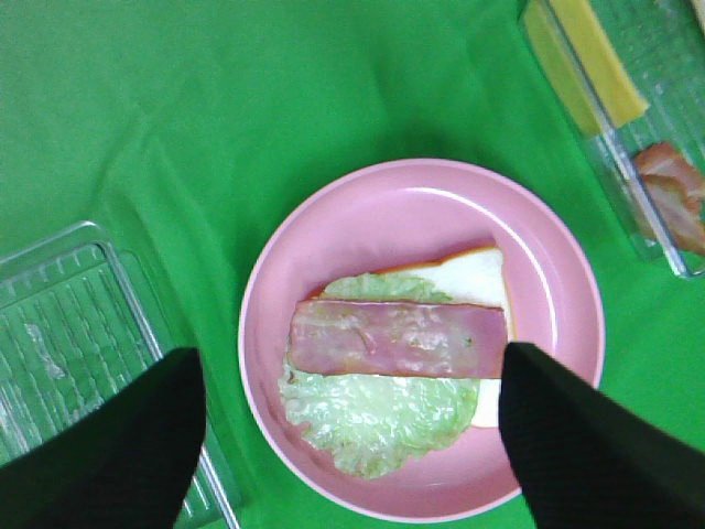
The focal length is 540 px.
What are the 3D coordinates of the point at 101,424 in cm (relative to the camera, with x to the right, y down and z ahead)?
(-3.8, 2.9, 8.5)

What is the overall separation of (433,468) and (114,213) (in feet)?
0.82

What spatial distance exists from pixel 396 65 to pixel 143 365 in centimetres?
24.4

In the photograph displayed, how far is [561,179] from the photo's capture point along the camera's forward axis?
13.53 inches

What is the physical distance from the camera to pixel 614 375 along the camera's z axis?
1.134 ft

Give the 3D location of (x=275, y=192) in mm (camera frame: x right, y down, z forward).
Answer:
(-46, -30, 340)

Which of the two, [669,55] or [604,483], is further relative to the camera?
[669,55]

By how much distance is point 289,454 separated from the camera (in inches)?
12.40

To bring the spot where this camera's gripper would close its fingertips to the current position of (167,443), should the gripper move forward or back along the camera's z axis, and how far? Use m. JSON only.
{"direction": "back", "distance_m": 0.023}

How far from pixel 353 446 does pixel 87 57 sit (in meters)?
0.28

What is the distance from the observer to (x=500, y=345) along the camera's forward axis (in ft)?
1.04

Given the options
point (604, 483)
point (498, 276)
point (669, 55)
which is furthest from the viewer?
point (669, 55)

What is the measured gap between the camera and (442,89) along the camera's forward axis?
13.43 inches

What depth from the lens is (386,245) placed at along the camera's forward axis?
0.33 m

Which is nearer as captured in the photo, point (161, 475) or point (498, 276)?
point (161, 475)

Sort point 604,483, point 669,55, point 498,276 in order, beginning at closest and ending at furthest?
point 604,483 → point 498,276 → point 669,55

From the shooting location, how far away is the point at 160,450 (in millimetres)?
95

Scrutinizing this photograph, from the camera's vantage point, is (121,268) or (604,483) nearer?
(604,483)

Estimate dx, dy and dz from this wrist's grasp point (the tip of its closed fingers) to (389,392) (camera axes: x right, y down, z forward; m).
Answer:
(0.023, 0.057, 0.195)

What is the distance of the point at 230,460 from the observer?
0.34 meters

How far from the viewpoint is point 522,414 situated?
0.354 feet

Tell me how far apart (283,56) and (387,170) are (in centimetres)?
10.2

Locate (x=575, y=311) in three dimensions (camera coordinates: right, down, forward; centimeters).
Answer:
(13.3, 4.2, 32.4)

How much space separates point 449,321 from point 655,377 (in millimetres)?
146

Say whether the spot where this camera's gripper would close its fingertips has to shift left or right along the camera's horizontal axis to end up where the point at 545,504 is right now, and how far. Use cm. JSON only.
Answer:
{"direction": "right", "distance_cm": 3.5}

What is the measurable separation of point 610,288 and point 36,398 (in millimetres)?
364

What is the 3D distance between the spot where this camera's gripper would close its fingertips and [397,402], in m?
0.21
